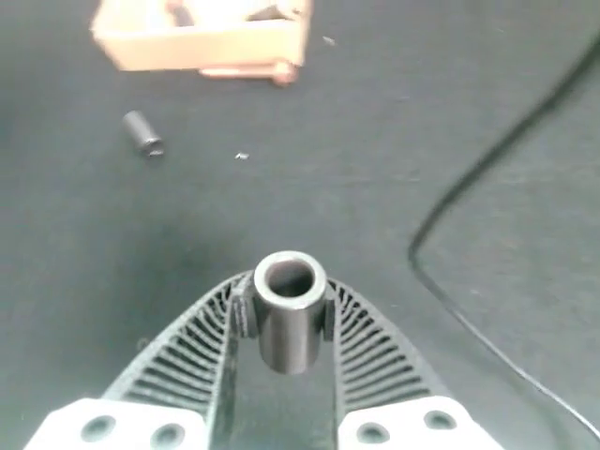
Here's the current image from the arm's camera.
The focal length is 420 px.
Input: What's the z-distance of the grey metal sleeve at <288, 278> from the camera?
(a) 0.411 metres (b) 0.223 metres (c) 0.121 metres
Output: (c) 0.121 metres
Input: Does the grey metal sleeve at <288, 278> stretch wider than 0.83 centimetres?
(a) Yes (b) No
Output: (a) Yes
